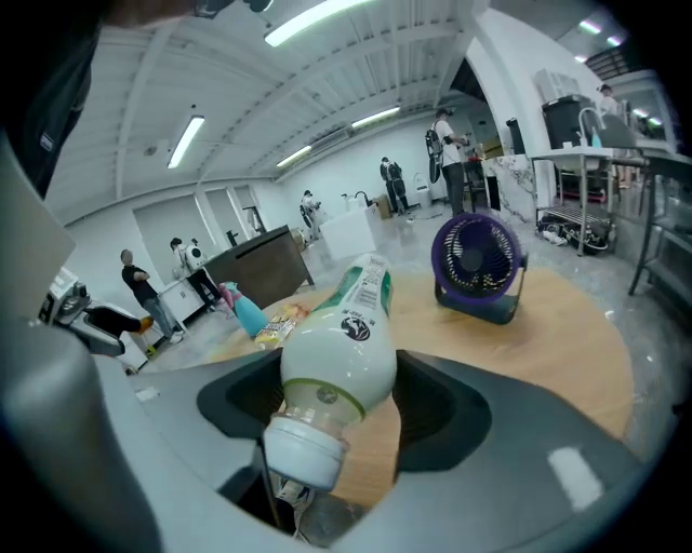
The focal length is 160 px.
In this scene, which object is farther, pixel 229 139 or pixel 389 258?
pixel 229 139

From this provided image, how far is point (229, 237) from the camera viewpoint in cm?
142.4

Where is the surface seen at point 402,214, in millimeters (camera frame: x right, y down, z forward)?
(1603, -1569, 4112)

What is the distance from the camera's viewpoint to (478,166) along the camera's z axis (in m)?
1.92

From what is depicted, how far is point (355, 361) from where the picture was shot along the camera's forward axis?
6.4cm

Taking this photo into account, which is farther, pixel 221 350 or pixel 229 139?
pixel 229 139

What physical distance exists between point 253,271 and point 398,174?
12.833 ft

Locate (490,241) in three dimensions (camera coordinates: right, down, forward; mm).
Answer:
(235, -50, 206)

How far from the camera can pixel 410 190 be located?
4422 mm

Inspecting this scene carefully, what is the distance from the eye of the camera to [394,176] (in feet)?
11.55

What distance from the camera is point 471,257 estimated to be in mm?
221

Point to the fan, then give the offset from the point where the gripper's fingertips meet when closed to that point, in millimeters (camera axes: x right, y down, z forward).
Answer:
(476, 266), offset (218, -63, 110)

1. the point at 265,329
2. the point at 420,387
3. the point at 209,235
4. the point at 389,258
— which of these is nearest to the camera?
the point at 420,387

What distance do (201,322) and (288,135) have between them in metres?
4.44

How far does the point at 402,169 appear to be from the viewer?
164.96 inches

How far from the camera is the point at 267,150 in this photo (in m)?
3.46

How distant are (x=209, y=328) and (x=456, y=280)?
2.78 metres

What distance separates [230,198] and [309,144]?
273.0cm
